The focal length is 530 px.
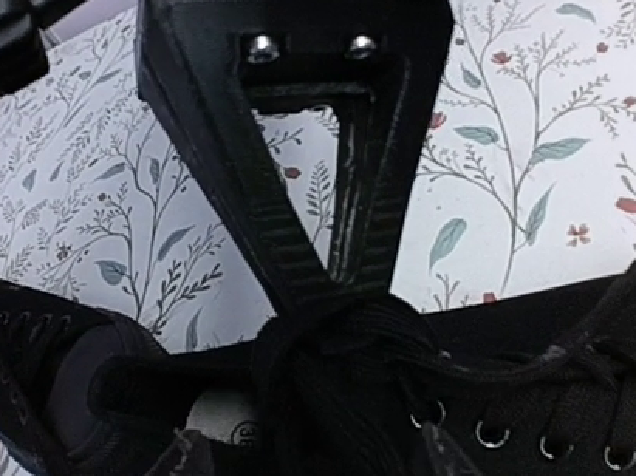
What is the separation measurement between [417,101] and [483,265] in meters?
0.11

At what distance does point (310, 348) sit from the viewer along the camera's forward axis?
4.40 inches

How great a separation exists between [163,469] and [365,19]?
93 millimetres

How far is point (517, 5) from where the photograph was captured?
0.28m

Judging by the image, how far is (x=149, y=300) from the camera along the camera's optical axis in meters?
0.27

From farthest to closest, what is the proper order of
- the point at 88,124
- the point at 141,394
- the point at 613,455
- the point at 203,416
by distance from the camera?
the point at 88,124, the point at 203,416, the point at 141,394, the point at 613,455

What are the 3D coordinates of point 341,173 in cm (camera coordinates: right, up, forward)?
(0.5, 1.5, 12.1)

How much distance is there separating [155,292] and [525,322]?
193 millimetres

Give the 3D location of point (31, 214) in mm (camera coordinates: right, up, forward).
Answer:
(-228, 15, 378)

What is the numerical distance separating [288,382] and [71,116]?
1.402 feet

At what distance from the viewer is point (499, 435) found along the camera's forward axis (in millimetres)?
120

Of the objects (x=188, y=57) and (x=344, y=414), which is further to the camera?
(x=344, y=414)

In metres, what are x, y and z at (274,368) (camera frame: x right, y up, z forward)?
(-0.010, -0.029, 0.116)

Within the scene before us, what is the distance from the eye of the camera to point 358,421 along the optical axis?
0.12m

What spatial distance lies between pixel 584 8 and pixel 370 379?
257 mm

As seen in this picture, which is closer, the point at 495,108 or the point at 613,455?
the point at 613,455

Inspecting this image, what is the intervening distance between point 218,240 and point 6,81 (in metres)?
0.18

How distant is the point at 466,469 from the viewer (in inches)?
3.14

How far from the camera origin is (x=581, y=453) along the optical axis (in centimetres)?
10.8

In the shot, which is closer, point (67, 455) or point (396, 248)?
point (396, 248)

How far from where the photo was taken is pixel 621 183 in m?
0.20

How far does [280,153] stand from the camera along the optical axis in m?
0.29

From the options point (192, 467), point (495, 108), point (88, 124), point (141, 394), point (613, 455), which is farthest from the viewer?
point (88, 124)
